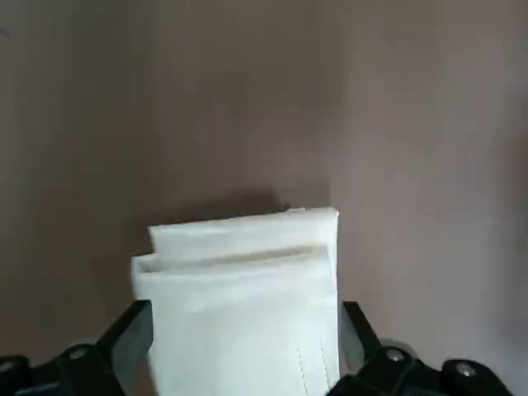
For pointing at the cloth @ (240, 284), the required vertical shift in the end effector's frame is down.
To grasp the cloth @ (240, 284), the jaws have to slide left.
